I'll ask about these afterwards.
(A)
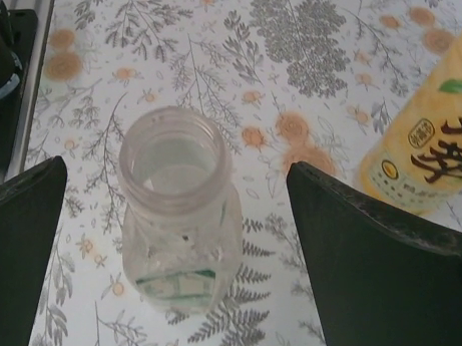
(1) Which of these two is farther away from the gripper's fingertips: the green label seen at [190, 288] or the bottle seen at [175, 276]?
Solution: The green label.
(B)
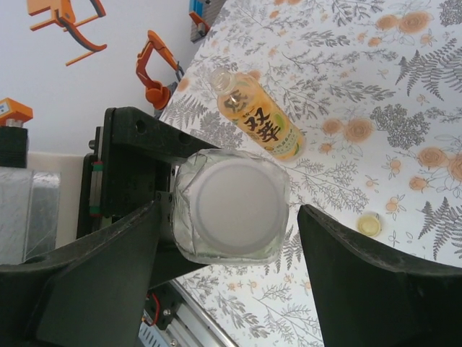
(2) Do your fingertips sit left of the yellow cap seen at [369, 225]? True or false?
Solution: True.
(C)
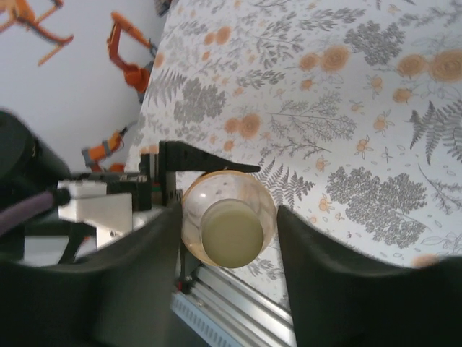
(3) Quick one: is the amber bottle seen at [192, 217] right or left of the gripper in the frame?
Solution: Left.
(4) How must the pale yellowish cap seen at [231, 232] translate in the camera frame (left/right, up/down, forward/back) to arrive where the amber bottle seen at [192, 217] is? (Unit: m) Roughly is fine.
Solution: 0.02 m left, then 0.00 m up, then 0.03 m forward.
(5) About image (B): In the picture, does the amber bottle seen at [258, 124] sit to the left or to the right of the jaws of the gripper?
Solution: Right.
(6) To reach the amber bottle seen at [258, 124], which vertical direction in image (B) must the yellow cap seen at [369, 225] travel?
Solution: Up.
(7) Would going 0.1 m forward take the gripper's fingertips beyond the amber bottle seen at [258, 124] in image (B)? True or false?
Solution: False.
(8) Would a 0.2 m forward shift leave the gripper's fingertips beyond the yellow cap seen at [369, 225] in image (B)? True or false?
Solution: True.
